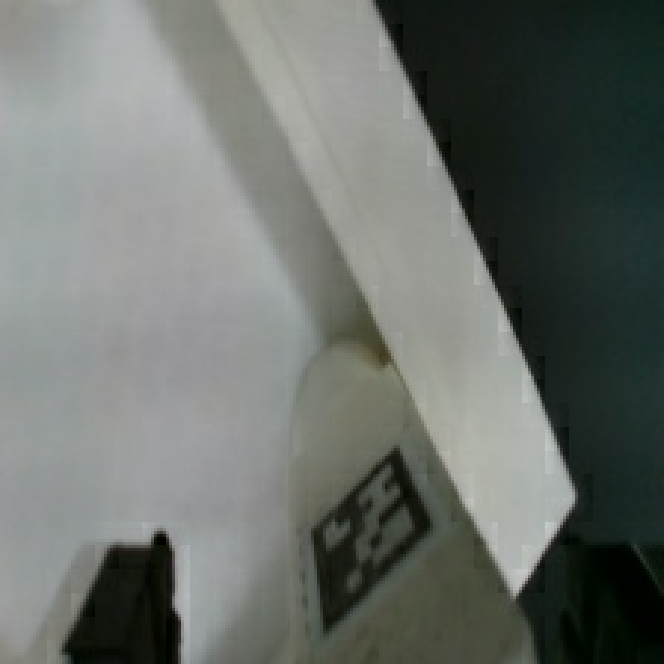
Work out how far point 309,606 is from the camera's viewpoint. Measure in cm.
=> approximately 8.1 centimetres
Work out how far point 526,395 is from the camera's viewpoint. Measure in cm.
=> approximately 12.5 centimetres
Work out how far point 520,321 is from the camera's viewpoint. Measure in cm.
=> approximately 15.2 centimetres
